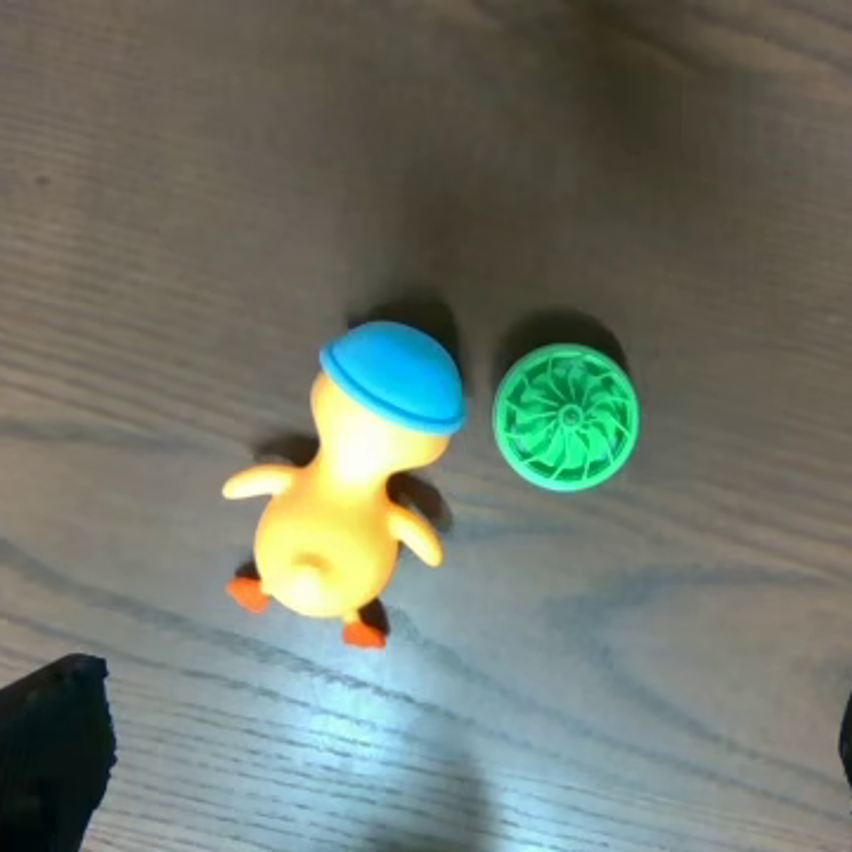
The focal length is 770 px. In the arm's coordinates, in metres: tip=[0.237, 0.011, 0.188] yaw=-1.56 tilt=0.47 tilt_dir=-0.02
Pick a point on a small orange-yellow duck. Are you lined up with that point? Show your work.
Small orange-yellow duck: at (384, 398)
Spot straight below the gripper: (455, 522)
Gap right in the image ≈ -0.024 m
Gap up in the image ≈ 0.044 m
Image right, in the arm's axes = (cos(yaw), sin(yaw)) = (cos(-1.56), sin(-1.56)) = (0.011, -1.000)
Image up, in the arm's axes = (-sin(yaw), cos(yaw)) = (1.000, 0.011)
Move = gap right × image right + gap up × image up = -0.024 × (0.011, -1.000) + 0.044 × (1.000, 0.011) = (0.044, 0.024) m
Goal = tip + move = (0.237, 0.011) + (0.044, 0.024) = (0.281, 0.035) m
Distance to move = √(0.044² + 0.024²) = 0.050 m
Lined up (within 0.02 m)? 0.050 ≥ 0.02, so no
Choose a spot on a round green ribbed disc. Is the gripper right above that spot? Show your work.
Round green ribbed disc: at (564, 405)
Spot straight below the gripper: (455, 522)
Gap right in the image ≈ 0.037 m
Gap up in the image ≈ 0.044 m
Image right, in the arm's axes = (cos(yaw), sin(yaw)) = (cos(-1.56), sin(-1.56)) = (0.011, -1.000)
Image up, in the arm's axes = (-sin(yaw), cos(yaw)) = (1.000, 0.011)
Move = gap right × image right + gap up × image up = 0.037 × (0.011, -1.000) + 0.044 × (1.000, 0.011) = (0.044, -0.037) m
Goal = tip + move = (0.237, 0.011) + (0.044, -0.037) = (0.281, -0.026) m
Distance to move = √(0.044² + (-0.037)²) = 0.057 m
Lined up (within 0.02 m)? 0.057 ≥ 0.02, so no
